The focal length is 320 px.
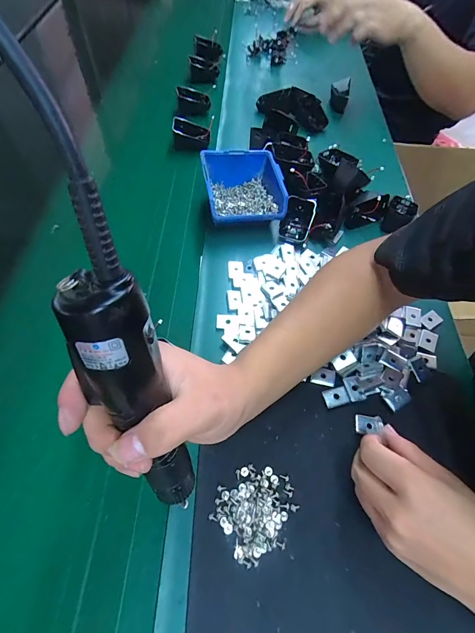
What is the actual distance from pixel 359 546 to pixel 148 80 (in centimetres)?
163.8

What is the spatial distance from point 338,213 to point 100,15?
1259 millimetres

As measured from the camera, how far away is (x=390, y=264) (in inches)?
11.20

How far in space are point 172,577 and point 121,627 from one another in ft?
0.203

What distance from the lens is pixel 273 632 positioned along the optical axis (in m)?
0.260

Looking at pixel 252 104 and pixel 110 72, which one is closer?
pixel 252 104

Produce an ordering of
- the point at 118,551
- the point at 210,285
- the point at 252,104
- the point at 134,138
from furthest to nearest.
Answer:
the point at 134,138 → the point at 252,104 → the point at 210,285 → the point at 118,551

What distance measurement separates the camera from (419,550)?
0.740ft

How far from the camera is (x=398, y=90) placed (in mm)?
834

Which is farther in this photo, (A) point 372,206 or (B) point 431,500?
(A) point 372,206

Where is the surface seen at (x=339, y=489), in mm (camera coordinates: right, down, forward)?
(101, 170, 315)

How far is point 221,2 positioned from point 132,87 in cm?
48.5

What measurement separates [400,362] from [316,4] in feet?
3.279

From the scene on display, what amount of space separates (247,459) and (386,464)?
132mm

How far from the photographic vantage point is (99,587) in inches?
11.32

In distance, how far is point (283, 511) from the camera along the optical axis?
30.1 cm

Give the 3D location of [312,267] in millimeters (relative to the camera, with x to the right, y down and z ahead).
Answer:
(104, -68, 445)

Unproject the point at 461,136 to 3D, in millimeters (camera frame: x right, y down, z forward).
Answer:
(1529, -1229, 2190)

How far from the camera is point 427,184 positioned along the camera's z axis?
3.346 ft

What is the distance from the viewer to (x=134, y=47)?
1.215 metres

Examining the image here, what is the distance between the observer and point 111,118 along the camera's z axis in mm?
1491

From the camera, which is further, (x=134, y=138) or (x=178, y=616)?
(x=134, y=138)

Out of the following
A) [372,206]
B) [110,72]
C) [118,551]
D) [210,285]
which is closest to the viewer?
[118,551]
